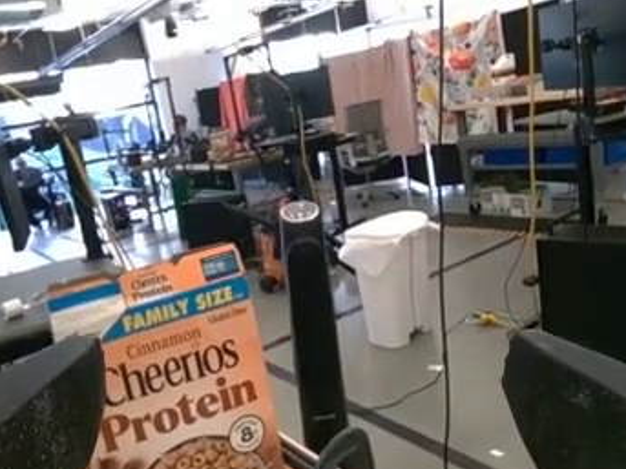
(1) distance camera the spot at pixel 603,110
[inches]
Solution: 115.3
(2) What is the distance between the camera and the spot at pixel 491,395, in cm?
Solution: 253.8
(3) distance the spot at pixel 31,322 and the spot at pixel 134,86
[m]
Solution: 4.518
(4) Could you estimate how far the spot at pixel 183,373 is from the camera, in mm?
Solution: 603
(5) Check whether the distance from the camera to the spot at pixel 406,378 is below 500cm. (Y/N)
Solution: Y
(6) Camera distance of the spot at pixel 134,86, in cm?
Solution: 528.3
